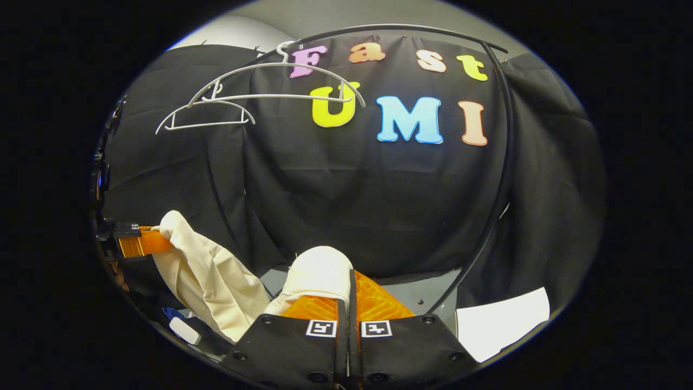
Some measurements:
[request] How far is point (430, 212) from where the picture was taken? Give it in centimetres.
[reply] I'd say 89.2 centimetres.
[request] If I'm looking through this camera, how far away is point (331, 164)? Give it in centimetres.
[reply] Its depth is about 90.3 centimetres.
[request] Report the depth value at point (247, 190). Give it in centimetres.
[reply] 102.9 centimetres or so.
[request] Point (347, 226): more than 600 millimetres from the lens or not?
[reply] Yes.
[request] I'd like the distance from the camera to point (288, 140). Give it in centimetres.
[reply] Estimated at 90.2 centimetres.
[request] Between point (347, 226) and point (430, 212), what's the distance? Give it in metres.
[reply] 0.485 metres
